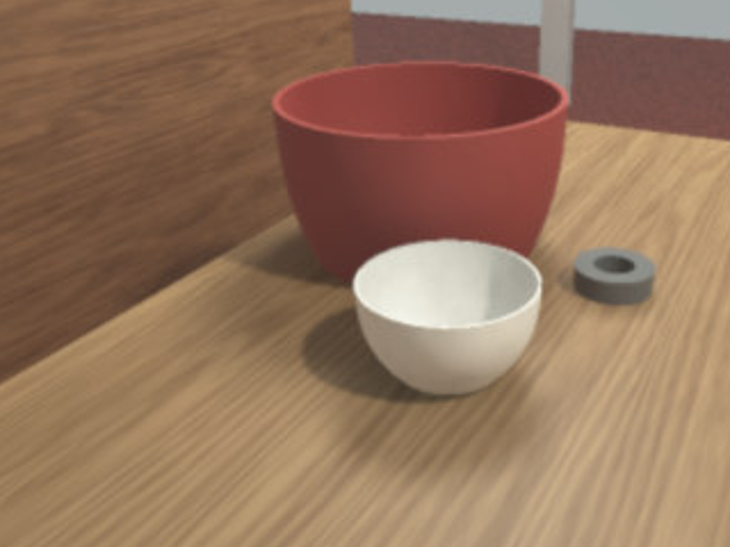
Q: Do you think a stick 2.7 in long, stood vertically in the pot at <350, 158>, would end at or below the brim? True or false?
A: true
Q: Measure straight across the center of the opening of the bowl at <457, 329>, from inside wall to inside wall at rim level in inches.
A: 4.5 in
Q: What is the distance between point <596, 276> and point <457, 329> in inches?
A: 7.2 in
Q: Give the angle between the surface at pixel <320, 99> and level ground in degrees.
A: 88°
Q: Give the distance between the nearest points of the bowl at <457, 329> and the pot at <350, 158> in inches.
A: 0.8 in
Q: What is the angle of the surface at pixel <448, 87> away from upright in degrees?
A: 2°
